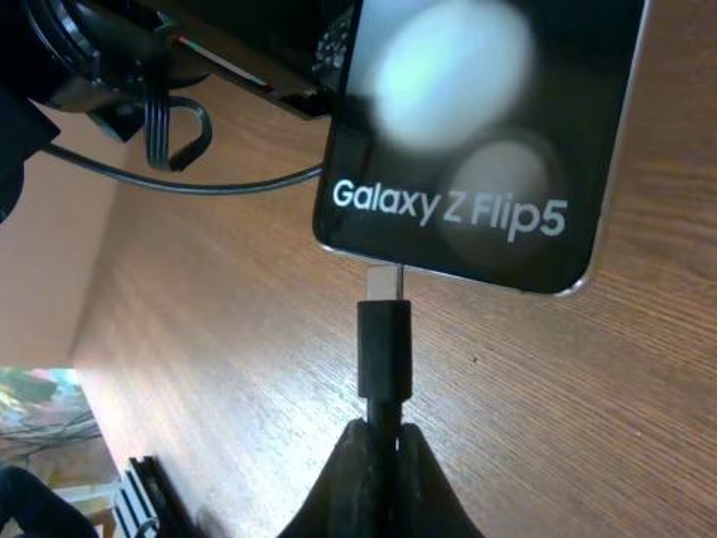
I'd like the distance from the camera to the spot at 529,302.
Close to 220mm.
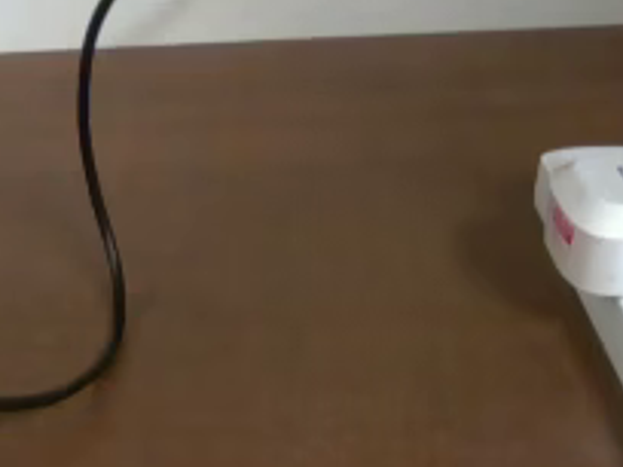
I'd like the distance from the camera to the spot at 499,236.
Close to 443mm.
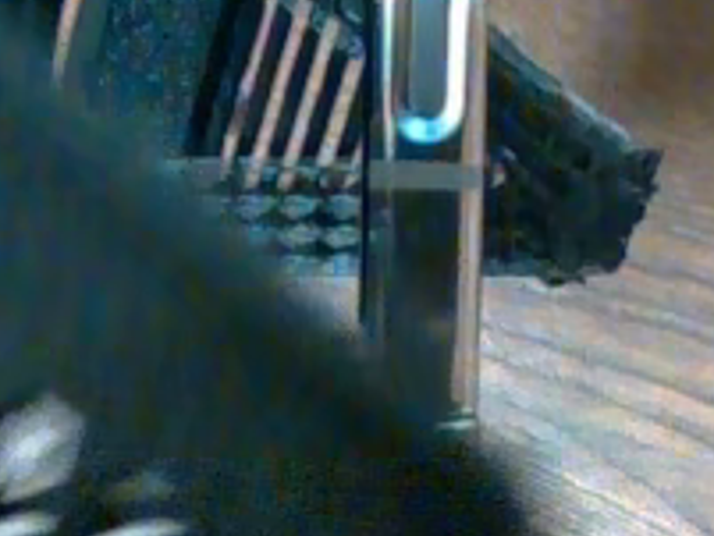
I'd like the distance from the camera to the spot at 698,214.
Close to 177mm.
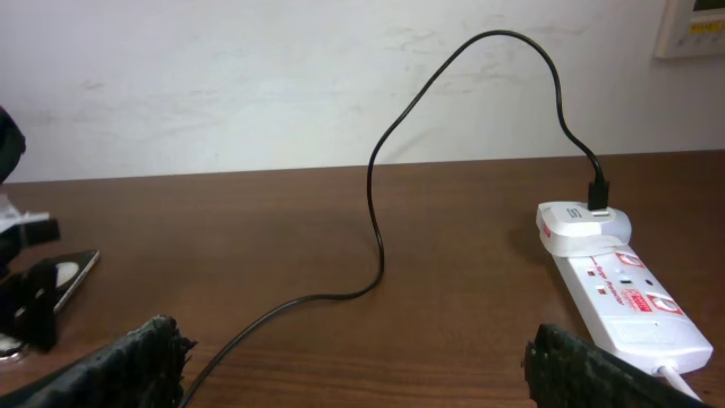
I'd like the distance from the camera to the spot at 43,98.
Close to 641mm.
